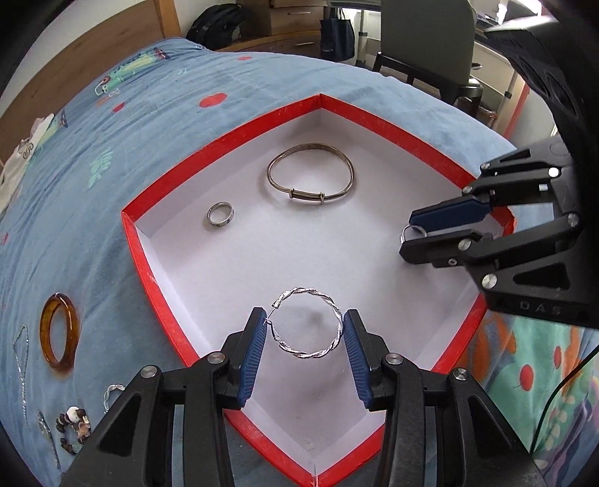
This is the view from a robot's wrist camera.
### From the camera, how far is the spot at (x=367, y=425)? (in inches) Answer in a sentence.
From the viewpoint of this photo, the spot at (x=367, y=425) is 3.8 in away.

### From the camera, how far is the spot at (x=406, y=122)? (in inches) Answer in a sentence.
From the viewpoint of this photo, the spot at (x=406, y=122) is 8.0 in away.

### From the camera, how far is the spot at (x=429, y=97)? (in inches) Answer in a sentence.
From the viewpoint of this photo, the spot at (x=429, y=97) is 10.7 in away.

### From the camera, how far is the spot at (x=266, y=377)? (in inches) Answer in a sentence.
From the viewpoint of this photo, the spot at (x=266, y=377) is 4.4 in away.

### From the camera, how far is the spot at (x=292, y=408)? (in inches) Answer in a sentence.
From the viewpoint of this photo, the spot at (x=292, y=408) is 4.1 in away.

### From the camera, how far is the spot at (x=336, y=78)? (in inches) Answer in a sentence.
From the viewpoint of this photo, the spot at (x=336, y=78) is 10.9 in away.

